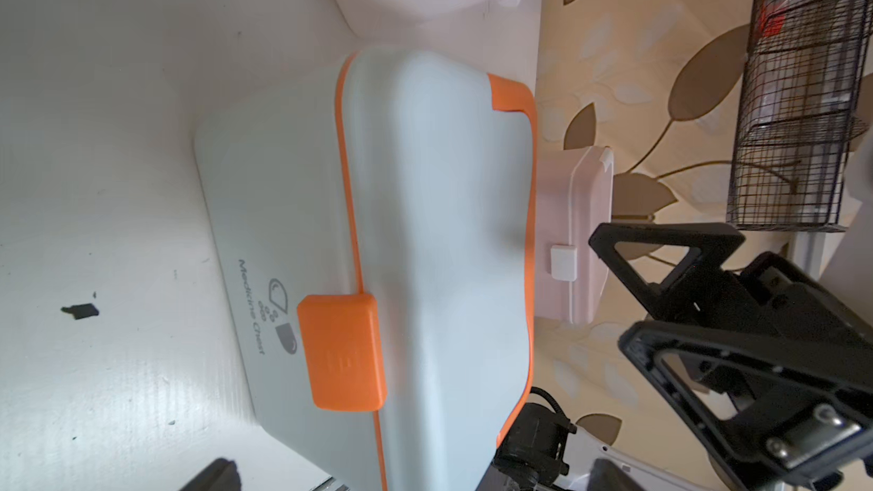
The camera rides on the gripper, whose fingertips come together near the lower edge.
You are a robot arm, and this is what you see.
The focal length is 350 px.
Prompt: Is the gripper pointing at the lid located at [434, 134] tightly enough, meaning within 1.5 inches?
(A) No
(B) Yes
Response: (A) No

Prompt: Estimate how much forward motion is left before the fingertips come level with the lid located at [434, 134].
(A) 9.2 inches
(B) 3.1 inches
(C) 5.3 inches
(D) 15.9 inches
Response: (B) 3.1 inches

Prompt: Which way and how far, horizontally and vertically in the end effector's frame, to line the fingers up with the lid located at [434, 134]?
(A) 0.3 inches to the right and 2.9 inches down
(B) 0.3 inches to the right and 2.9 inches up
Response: (B) 0.3 inches to the right and 2.9 inches up

